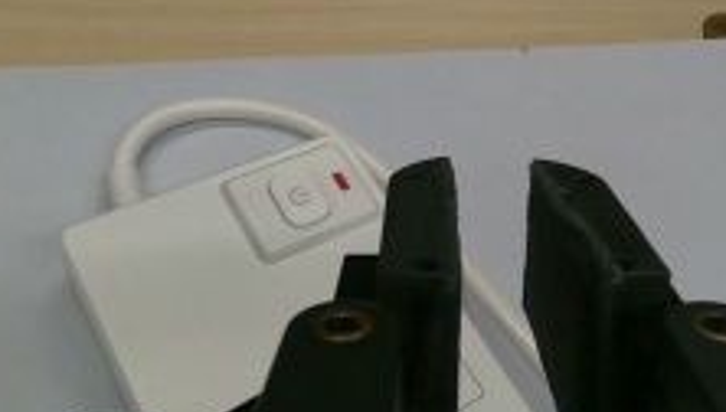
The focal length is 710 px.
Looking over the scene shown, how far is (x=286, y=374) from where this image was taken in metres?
0.068

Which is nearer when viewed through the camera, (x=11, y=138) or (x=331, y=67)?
(x=11, y=138)

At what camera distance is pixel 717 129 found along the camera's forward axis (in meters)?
0.288

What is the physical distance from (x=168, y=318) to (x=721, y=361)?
0.145 m

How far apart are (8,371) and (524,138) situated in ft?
0.603

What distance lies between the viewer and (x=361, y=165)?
0.218 meters

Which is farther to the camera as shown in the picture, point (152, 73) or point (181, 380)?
point (152, 73)

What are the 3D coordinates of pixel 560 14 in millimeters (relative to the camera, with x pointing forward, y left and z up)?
(344, -98, 95)

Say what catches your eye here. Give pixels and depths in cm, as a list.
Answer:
- strip (191,299): 18.7 cm

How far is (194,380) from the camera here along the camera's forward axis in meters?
0.176

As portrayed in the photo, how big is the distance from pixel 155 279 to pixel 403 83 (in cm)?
12.8

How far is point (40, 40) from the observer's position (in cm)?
28.2

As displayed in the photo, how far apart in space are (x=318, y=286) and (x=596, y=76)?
16.7cm

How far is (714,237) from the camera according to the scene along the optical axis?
25.6 centimetres

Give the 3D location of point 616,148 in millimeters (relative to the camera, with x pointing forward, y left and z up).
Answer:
(273, -101, 23)

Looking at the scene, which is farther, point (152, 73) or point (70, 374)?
point (152, 73)

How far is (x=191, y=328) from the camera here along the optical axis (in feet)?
0.599

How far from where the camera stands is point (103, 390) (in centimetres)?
19.5
